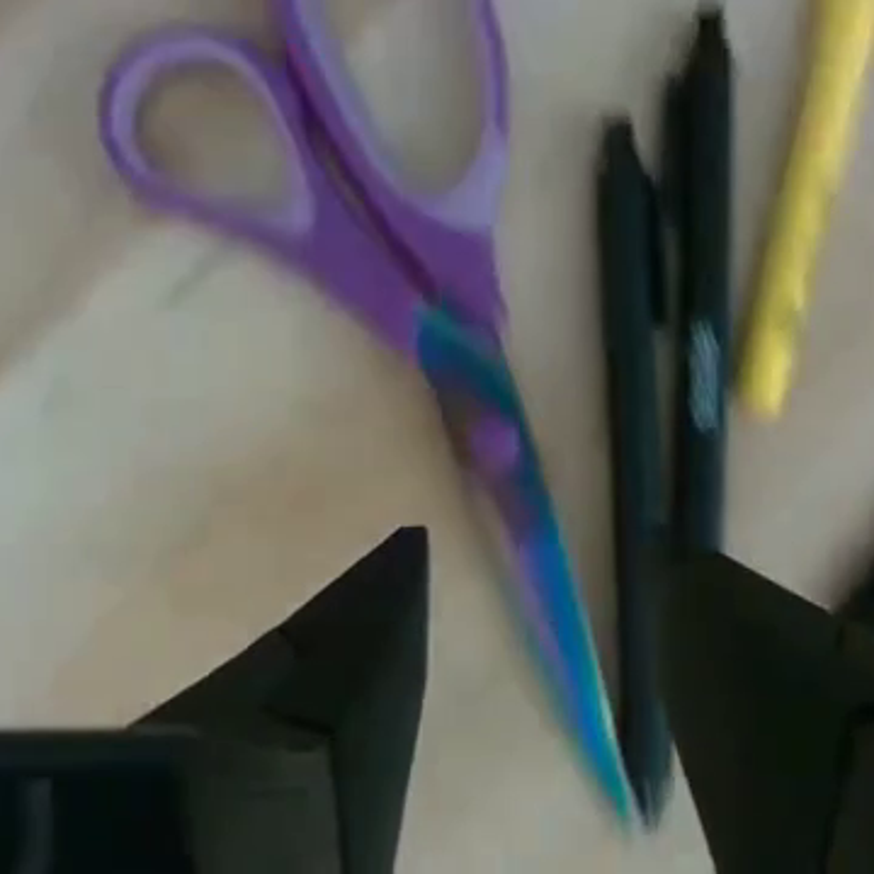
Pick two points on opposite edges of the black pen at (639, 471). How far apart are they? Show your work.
Physical span: about 14.4 cm
Endpoints: (624, 122), (654, 818)
Span in the image = sqrt((654 - 624)^2 + (818 - 122)^2) = 697 px
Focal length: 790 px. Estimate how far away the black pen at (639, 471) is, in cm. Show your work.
Distance = focal length * physical span / span in the image = 790 * 14.4 / 697 = 16.3 cm
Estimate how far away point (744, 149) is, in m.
0.160
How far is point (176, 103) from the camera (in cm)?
14.7
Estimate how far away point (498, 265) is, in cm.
15.5
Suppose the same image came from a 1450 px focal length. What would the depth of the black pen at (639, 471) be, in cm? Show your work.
Distance = focal length * physical span / span in the image = 1450 * 14.4 / 697 = 30.0 cm
